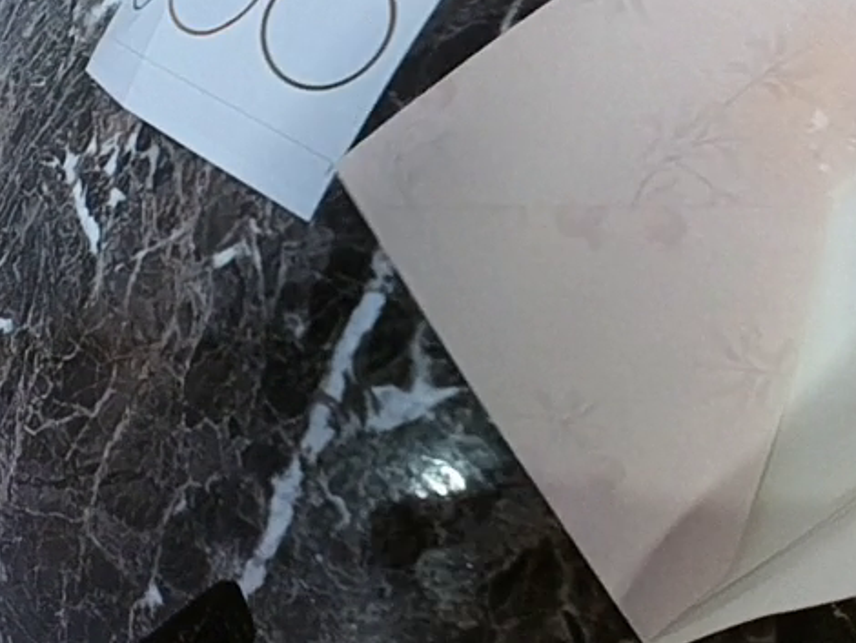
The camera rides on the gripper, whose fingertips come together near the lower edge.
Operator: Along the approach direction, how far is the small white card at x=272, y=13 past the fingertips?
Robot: 82 mm.
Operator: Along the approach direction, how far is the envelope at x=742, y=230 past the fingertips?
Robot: 35 mm.
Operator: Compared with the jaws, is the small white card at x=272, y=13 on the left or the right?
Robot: Left.
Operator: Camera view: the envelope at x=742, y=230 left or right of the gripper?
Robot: Right.
